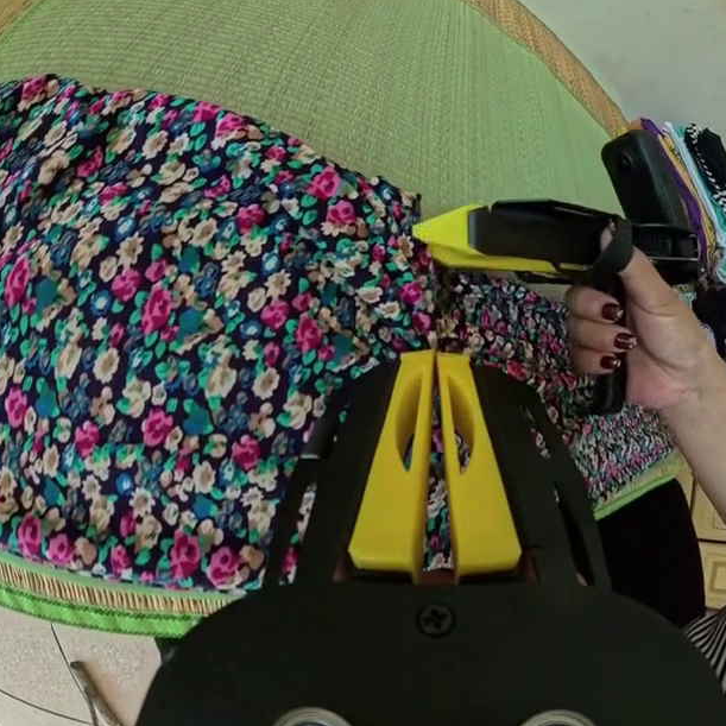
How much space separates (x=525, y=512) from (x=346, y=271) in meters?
0.205

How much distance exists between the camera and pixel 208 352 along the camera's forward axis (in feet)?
0.654

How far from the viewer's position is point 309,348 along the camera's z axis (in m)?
0.222

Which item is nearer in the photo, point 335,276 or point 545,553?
point 545,553

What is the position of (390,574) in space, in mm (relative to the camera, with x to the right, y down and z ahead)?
(4, 44, 61)

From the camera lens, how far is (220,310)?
0.206m

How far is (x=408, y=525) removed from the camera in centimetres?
6.7

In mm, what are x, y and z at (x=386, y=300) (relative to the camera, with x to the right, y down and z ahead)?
(17, -46, 240)

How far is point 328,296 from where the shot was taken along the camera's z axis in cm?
23.5

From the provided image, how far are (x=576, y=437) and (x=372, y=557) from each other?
14.10 inches

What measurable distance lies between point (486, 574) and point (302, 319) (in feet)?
0.639

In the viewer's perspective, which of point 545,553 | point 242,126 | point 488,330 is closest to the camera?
point 545,553

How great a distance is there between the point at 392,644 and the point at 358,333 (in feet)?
0.678

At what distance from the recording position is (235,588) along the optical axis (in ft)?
0.570

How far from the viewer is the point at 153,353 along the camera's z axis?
0.616ft

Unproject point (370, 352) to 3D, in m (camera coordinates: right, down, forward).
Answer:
(0.005, -0.008, 0.238)

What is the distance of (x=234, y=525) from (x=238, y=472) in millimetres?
35

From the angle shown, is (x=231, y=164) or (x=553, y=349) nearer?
(x=231, y=164)

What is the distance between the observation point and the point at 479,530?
0.207ft

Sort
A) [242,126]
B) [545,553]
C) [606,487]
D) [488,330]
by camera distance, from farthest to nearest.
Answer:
1. [606,487]
2. [488,330]
3. [242,126]
4. [545,553]

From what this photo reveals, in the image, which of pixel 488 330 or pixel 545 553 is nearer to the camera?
pixel 545 553

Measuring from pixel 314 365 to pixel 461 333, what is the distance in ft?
0.405

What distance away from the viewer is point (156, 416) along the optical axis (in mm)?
185
